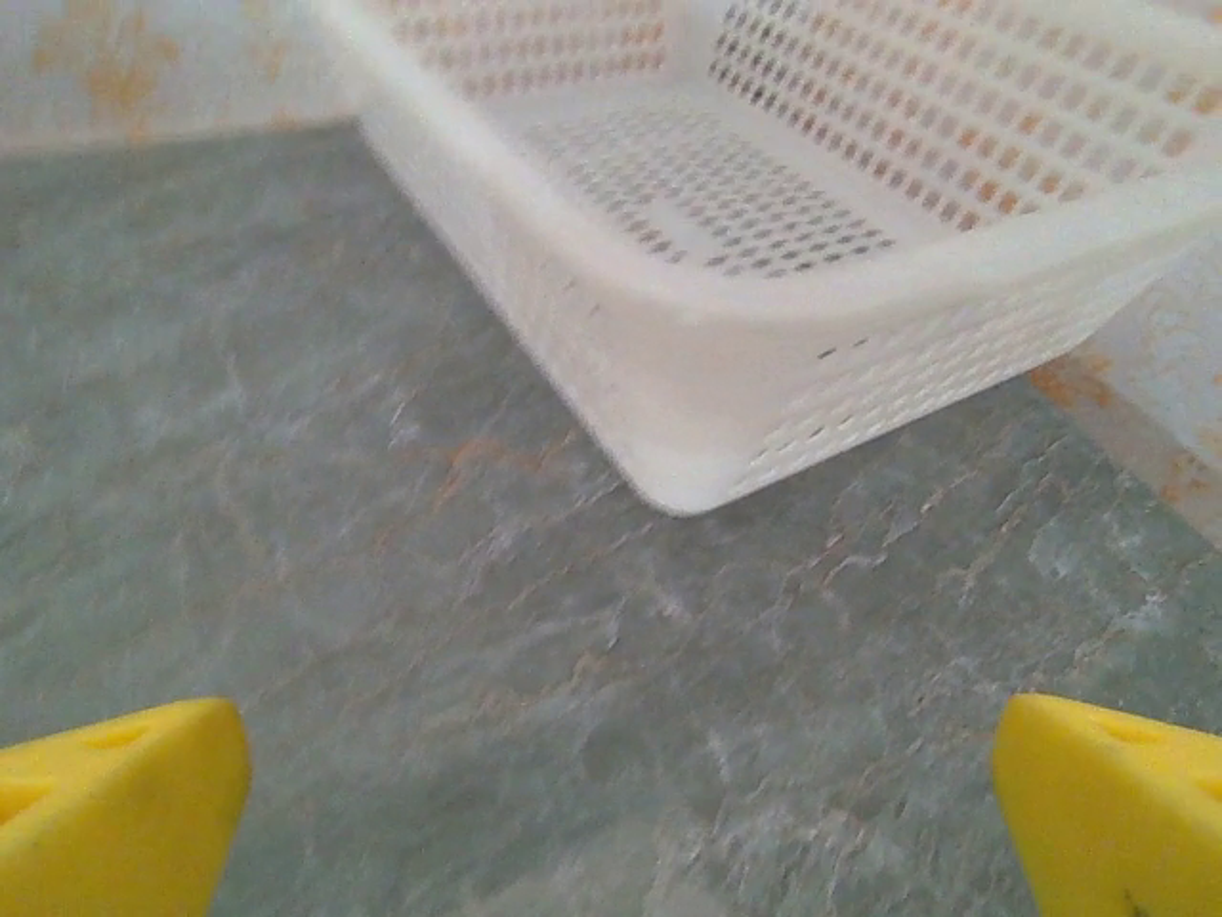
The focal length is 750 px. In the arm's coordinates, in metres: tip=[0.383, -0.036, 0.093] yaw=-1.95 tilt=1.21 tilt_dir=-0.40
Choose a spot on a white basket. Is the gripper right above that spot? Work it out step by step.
White basket: at (711, 205)
Where the gripper would land: (600, 896)
Error right in the image ≈ 0.046 m
Error up in the image ≈ 0.279 m
Image right, in the arm's axes = (cos(yaw), sin(yaw)) = (cos(-1.95), sin(-1.95)) = (-0.370, -0.929)
Image up, in the arm's axes = (-sin(yaw), cos(yaw)) = (0.929, -0.370)
Move = error right × image right + error up × image up = 0.046 × (-0.370, -0.929) + 0.279 × (0.929, -0.370) = (0.242, -0.146) m
New position = tip + move = (0.383, -0.036) + (0.242, -0.146) = (0.625, -0.182) m
Length of the move = √(0.242² + (-0.146)²) = 0.283 m
Lined up (within 0.02 m)? 0.283 ≥ 0.02, so no
